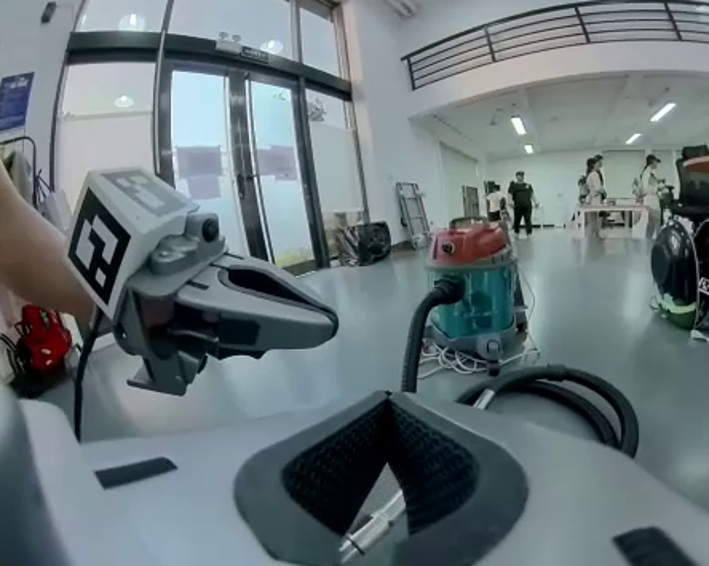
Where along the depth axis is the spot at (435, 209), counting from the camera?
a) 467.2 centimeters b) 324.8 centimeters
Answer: a)
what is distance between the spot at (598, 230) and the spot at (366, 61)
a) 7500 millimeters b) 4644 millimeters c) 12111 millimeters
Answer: b)
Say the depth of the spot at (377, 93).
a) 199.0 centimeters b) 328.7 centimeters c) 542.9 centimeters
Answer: b)
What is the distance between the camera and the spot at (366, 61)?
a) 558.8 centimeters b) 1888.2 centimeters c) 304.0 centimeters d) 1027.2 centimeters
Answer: c)
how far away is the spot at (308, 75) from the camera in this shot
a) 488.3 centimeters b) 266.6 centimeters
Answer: b)
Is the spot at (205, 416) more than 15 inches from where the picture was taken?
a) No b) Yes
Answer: b)
